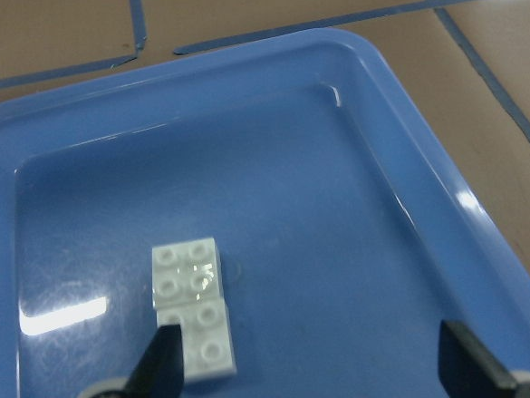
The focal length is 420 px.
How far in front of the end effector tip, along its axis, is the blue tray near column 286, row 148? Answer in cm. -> Roughly 11.8 centimetres ahead of the tips.
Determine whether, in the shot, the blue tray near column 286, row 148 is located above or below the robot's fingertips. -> The blue tray near column 286, row 148 appears above the robot's fingertips in the shot.
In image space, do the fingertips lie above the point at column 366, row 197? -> No.
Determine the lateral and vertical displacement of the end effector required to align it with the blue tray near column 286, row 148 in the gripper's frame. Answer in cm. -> Move the gripper 0.6 centimetres to the left and 6.9 centimetres up.
